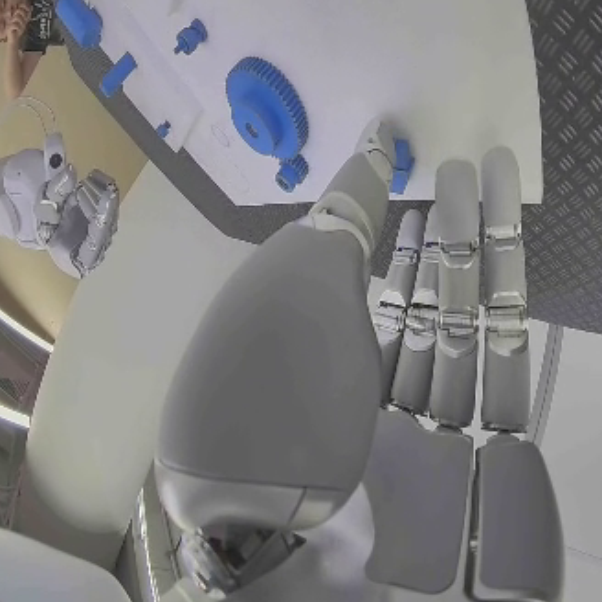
Prompt: Say the depth of the spot at (x=329, y=52).
Response: 9.0 centimetres

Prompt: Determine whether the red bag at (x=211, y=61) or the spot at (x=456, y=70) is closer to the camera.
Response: not in the image

Prompt: is there a blue gear here
Response: yep

